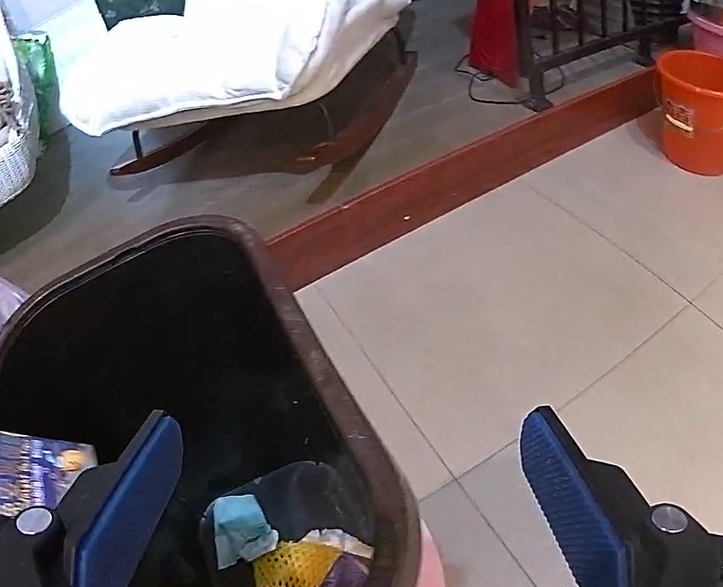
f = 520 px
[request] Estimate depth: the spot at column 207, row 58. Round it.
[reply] It's roughly 102 cm from the lens.
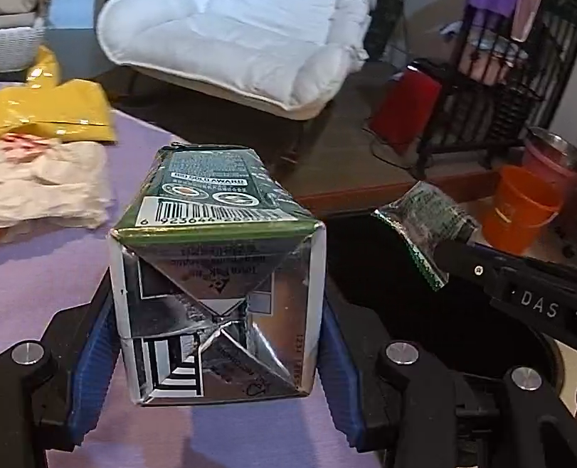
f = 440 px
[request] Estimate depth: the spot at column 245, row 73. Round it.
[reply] It's roughly 114 cm from the lens.
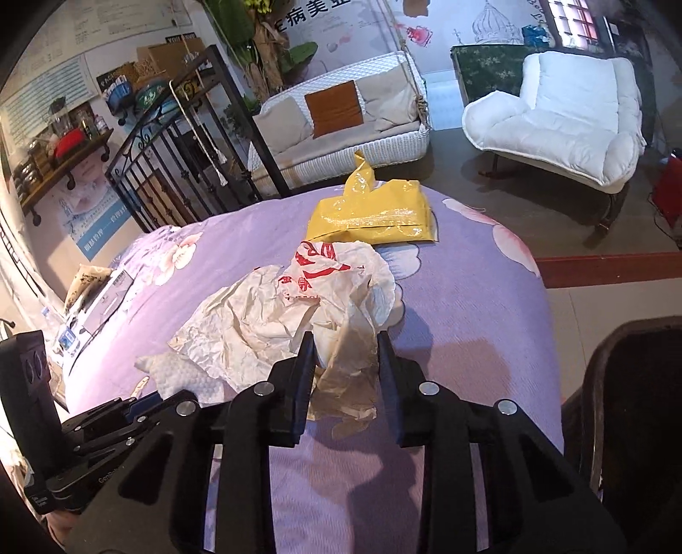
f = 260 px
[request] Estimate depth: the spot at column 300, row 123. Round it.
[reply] It's roughly 162 cm from the lens.
